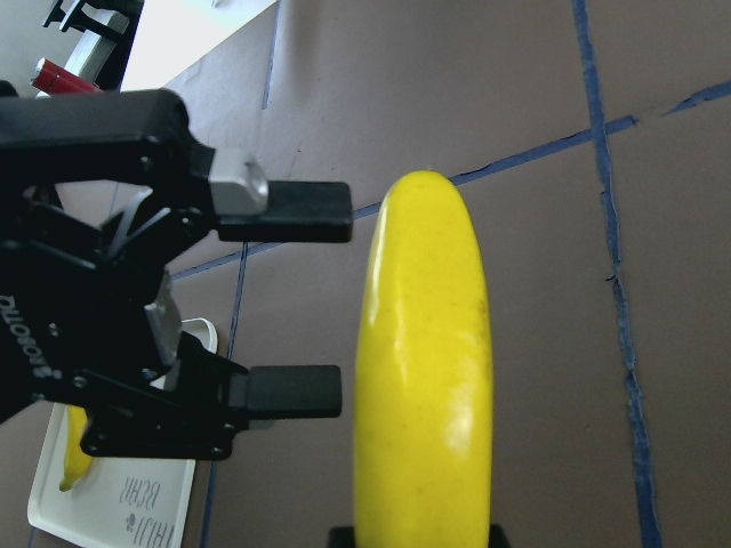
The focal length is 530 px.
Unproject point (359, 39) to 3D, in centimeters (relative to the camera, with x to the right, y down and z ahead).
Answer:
(-0.9, -26.6, 60.2)

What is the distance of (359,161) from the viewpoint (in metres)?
0.536

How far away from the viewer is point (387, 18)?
0.581 metres

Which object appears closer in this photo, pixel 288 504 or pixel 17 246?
pixel 17 246

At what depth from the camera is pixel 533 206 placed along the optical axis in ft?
1.288

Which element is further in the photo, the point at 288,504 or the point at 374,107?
the point at 374,107

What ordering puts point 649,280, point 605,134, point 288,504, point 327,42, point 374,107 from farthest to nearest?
point 327,42 > point 374,107 > point 288,504 > point 605,134 > point 649,280

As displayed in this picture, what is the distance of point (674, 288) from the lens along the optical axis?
31.5 cm

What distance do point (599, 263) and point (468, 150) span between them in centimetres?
15.6

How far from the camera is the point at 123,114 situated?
0.488ft

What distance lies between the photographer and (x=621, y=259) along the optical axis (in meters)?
0.340

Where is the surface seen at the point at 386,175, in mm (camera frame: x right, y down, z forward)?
(19, -93, 505)

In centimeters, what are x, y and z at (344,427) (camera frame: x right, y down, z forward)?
(-1.9, 13.0, 44.3)

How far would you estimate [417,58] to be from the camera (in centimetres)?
52.8

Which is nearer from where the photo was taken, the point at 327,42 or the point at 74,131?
the point at 74,131

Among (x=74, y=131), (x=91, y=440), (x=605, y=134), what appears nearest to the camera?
(x=74, y=131)

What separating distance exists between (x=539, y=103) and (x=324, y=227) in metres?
0.312

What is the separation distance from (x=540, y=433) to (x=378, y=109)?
35.4 cm

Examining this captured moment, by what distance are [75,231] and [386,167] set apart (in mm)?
366

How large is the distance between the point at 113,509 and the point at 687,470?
23.77 inches

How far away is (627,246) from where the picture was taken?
1.118ft

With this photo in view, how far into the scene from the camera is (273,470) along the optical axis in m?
0.479

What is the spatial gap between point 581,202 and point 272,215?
0.272 m
